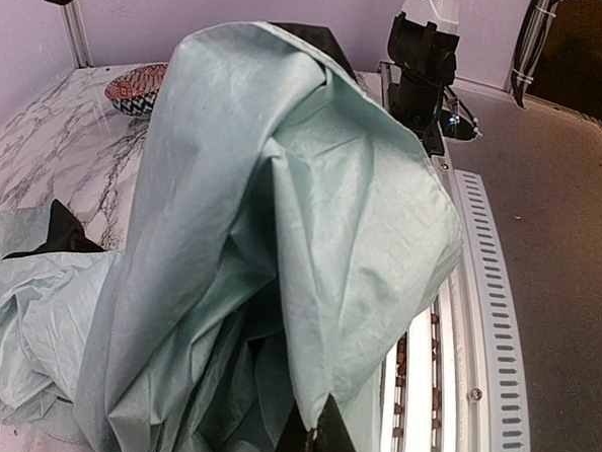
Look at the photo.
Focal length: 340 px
measured depth of the spot at x=440, y=98 = 16.6 inches
the spot at x=551, y=106 depth from viewpoint = 22.9 inches
proximity winner the spot at x=551, y=314 vs the spot at x=268, y=34 = the spot at x=268, y=34
farther one between the spot at x=312, y=447 and the spot at x=466, y=4 = the spot at x=466, y=4
the spot at x=268, y=34 → the spot at x=551, y=106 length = 31.1 inches
the spot at x=296, y=438 camera range = 2.6 inches
